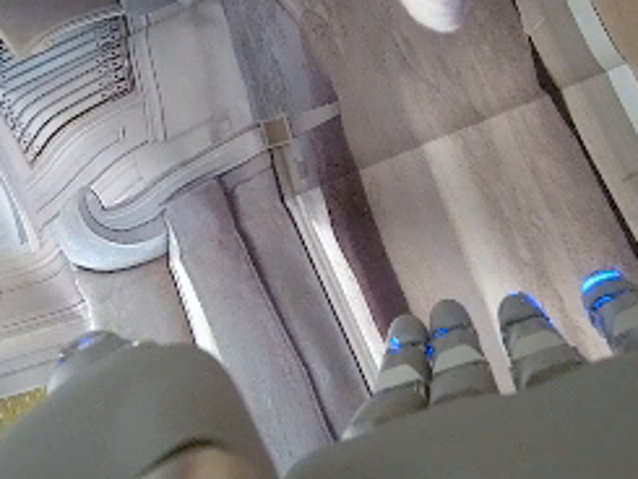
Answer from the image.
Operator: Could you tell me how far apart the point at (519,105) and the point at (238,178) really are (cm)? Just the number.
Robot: 24.4
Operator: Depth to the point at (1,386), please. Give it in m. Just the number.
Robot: 0.644
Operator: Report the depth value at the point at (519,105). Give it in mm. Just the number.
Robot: 475
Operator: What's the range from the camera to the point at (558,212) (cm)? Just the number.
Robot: 43.9
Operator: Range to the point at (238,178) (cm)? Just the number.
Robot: 51.8
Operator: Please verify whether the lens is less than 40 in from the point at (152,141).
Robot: yes
